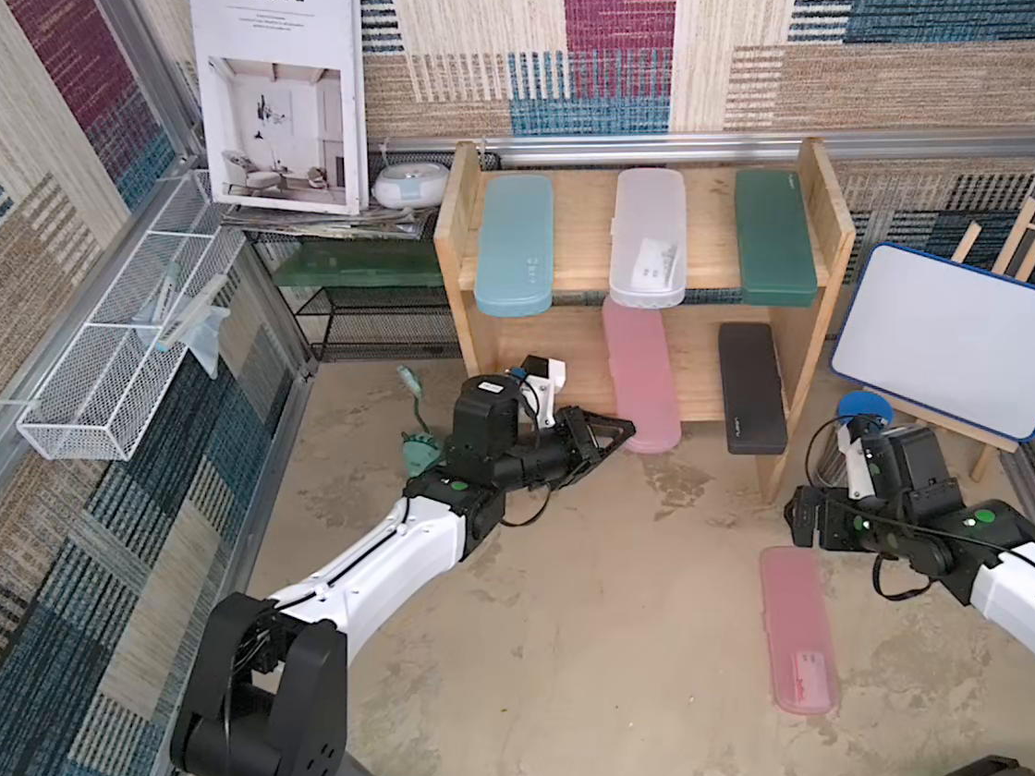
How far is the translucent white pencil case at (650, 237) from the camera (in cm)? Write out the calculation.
Edges: (612, 237), (687, 237)
Real size ≈ 7.6 cm
Size in pixels = 687 − 612 = 75 px
Focal length ≈ 700 px
Depth = focal length × real size / size in pixels = 700 × 7.6 / 75 = 70.9 cm
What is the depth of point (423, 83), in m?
0.90
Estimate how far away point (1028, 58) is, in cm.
89.0
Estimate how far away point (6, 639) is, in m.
0.66
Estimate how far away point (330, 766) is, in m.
0.47
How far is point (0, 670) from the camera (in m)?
0.66
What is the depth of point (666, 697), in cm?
86.2
